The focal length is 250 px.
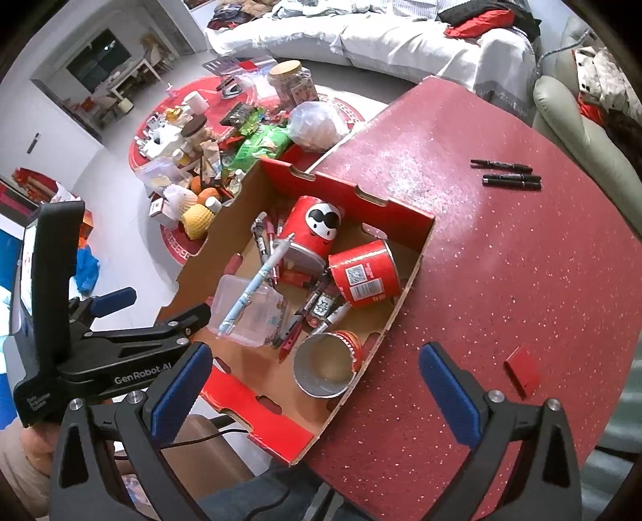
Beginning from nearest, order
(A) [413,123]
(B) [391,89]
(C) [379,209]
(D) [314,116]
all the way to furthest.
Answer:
(C) [379,209] → (A) [413,123] → (D) [314,116] → (B) [391,89]

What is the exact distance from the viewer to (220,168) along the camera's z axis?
0.573m

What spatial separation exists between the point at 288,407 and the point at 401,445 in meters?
0.155

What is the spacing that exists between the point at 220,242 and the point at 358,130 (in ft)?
1.058

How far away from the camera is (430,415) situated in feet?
0.806

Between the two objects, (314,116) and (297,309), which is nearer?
(297,309)

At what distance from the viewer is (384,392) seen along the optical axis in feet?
0.884

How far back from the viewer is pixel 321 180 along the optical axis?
28.5 cm

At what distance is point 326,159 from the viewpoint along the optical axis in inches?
15.73

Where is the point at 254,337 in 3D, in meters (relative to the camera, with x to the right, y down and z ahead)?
(-0.071, 0.072, 0.258)

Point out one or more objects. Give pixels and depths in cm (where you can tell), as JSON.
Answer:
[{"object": "red cardboard box", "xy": [353, 196], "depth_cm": 28.1}, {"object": "clear plastic tub", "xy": [249, 308]}, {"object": "red table", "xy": [522, 280], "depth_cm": 26.4}, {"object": "small red card", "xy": [522, 371]}]

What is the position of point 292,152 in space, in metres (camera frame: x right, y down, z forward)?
(-0.068, -0.304, 0.576)

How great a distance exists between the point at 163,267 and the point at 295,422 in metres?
1.138

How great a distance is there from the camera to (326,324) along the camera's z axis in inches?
11.48

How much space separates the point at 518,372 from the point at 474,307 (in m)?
0.115

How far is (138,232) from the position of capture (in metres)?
1.244

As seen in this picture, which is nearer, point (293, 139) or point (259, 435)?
point (259, 435)

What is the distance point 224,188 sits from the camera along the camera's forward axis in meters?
0.568
